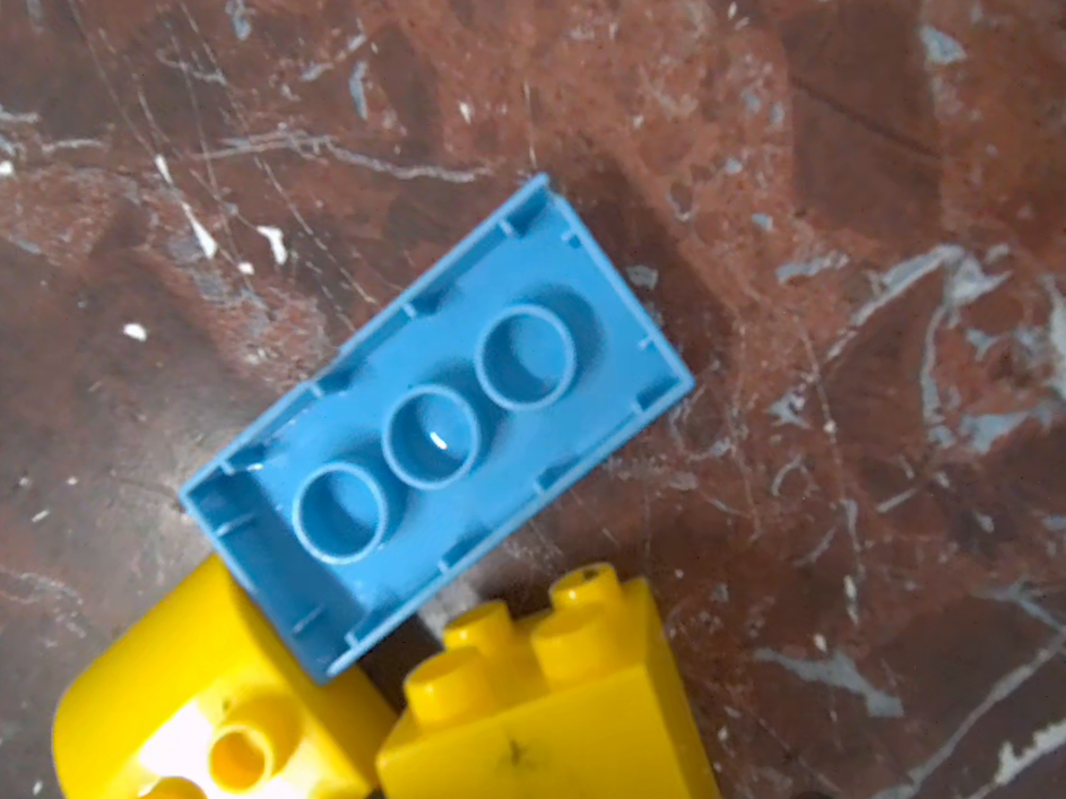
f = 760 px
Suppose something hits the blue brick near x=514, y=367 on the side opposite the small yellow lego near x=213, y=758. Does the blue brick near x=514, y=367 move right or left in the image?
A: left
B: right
A
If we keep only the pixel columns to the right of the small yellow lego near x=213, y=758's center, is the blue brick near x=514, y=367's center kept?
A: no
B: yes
B
